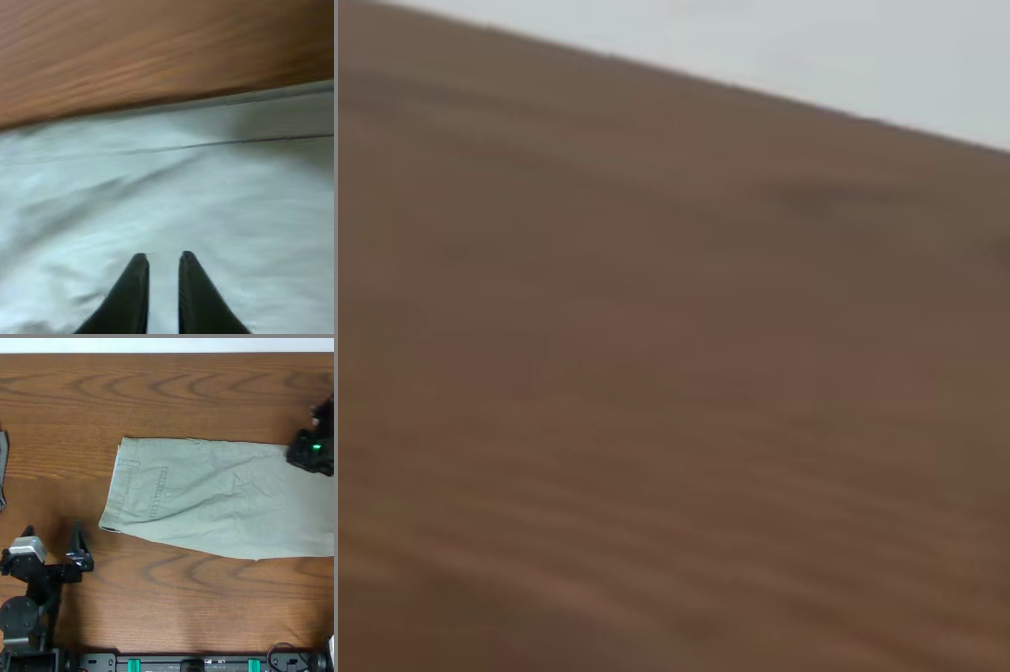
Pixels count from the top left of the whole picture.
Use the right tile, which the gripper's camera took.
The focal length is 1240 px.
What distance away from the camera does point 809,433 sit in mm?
404

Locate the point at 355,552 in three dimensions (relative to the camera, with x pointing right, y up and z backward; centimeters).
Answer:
(-7.7, -5.5, -34.5)

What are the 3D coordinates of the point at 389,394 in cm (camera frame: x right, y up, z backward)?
(-8.0, -1.7, -39.8)

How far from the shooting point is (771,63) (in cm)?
61.0

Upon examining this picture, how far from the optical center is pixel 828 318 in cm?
46.1

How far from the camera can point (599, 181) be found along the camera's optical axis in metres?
0.526

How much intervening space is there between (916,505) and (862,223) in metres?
0.176

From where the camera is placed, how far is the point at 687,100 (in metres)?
0.601

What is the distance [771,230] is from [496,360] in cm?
14.2

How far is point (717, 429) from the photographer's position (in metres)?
0.401

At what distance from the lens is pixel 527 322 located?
438mm

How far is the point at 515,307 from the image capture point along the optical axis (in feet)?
1.454

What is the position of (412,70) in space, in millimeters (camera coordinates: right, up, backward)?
(-109, 117, -586)

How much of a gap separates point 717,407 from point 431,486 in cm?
9.2

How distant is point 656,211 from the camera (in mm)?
511
